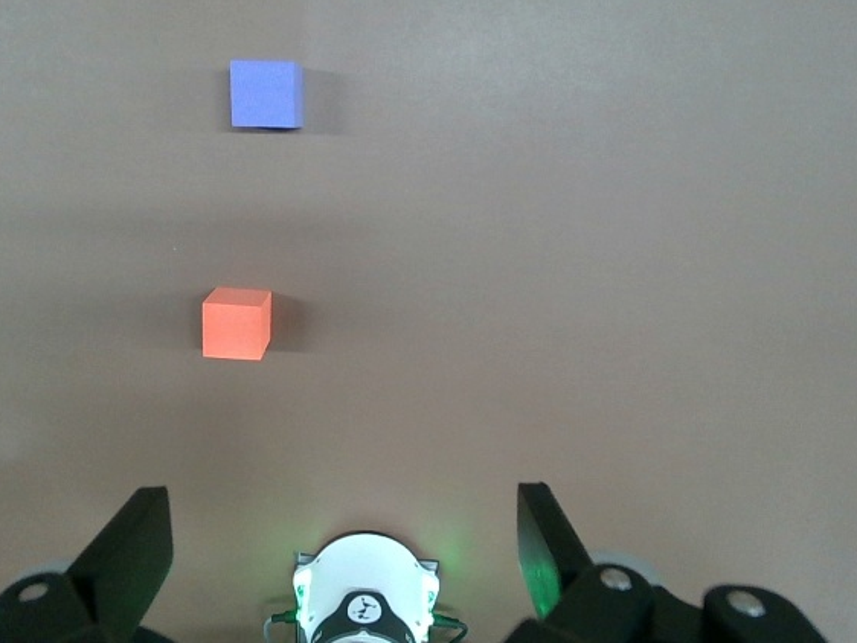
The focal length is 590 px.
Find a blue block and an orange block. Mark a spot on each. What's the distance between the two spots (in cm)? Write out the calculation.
Blue block: pixel (266, 87), depth ≈ 55.2 cm
Orange block: pixel (235, 314), depth ≈ 61.1 cm
Difference in the image plane ≈ 22.1 cm
Depth difference = 61.1 - 55.2 = 5.9 cm
Straight-line distance = sqrt(difference in the image plane^2 + depth difference^2) = sqrt(22.1^2 + 5.9^2) = 22.9 cm
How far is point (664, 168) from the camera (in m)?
0.624
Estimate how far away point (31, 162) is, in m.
0.633
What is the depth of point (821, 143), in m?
0.614
